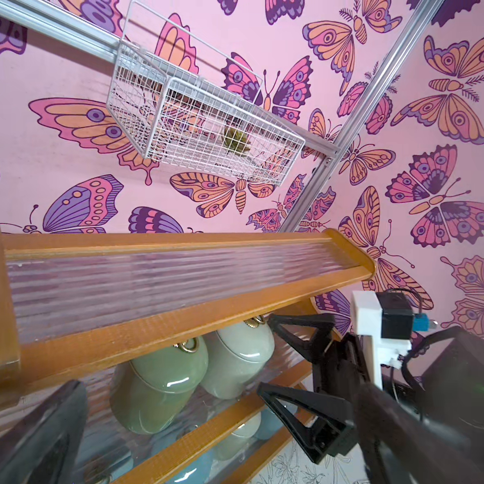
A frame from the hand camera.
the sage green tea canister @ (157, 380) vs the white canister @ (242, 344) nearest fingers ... the sage green tea canister
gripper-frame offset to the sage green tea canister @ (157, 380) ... left by 5.1 cm, down by 10.3 cm and forward by 8.6 cm
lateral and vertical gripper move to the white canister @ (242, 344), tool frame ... right by 2.0 cm and down by 12.9 cm
